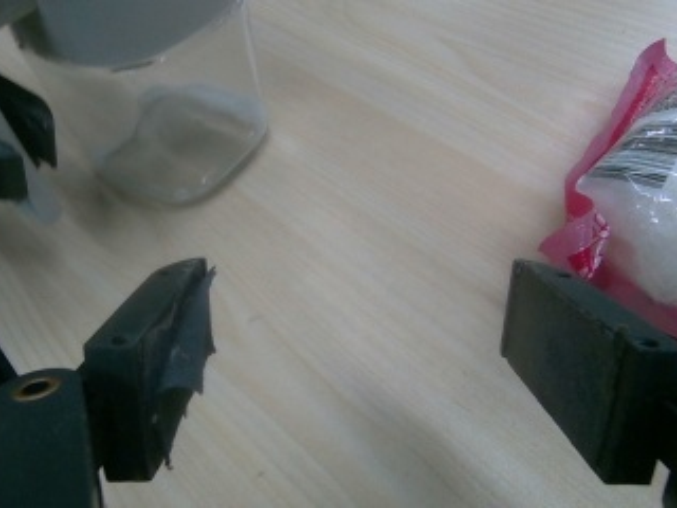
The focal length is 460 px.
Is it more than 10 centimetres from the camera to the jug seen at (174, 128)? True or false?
true
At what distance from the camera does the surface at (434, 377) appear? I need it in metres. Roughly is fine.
Maybe 0.15 metres.
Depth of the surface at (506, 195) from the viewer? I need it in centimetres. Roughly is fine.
The camera is 20 centimetres from the surface at (506, 195).
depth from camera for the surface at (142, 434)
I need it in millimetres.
Maybe 62 millimetres.
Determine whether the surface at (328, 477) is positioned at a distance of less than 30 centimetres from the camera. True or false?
true
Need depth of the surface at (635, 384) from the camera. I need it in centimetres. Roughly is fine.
It's roughly 7 centimetres from the lens.
